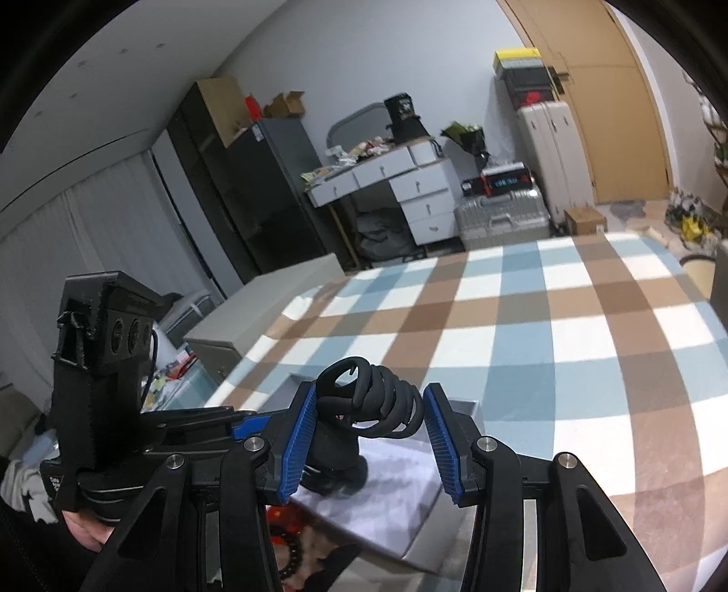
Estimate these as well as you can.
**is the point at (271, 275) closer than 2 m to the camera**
yes

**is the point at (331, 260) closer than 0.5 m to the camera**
no

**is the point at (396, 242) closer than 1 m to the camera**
no

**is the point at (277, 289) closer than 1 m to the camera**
yes

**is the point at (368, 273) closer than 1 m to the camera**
yes

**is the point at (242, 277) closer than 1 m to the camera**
no

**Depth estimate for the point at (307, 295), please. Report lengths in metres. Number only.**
0.605

